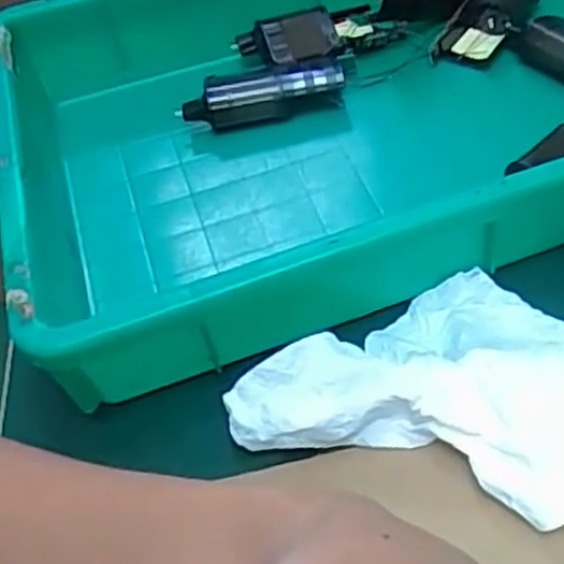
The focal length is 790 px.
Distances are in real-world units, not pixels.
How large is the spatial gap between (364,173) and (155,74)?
0.511 ft

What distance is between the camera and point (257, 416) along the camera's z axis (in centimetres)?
30.0

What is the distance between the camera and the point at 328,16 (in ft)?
1.545

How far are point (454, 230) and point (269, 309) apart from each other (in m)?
0.079

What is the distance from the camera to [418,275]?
33.1 centimetres

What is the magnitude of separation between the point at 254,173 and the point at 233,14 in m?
0.111

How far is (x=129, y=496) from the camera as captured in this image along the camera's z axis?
0.233 meters

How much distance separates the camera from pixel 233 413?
0.305m

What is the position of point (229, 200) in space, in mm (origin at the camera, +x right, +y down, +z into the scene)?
(-27, -43, 416)

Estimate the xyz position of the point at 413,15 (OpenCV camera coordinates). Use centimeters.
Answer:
(7.9, -16.1, 46.1)

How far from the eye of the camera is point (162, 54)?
47.5 cm

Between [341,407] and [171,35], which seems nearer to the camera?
[341,407]

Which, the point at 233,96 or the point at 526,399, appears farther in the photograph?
the point at 233,96

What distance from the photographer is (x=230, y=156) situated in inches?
17.08

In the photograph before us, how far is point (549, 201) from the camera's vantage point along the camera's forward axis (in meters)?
0.306

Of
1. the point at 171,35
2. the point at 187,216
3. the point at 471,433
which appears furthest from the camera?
the point at 171,35

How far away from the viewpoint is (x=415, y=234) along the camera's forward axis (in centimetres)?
30.0

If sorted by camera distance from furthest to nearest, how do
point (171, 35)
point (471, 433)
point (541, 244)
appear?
1. point (171, 35)
2. point (541, 244)
3. point (471, 433)

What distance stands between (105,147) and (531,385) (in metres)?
0.274

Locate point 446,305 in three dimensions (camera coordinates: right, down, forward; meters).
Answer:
(0.071, 0.010, 0.337)

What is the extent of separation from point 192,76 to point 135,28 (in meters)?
0.043

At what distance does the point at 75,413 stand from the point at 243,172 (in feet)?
0.528
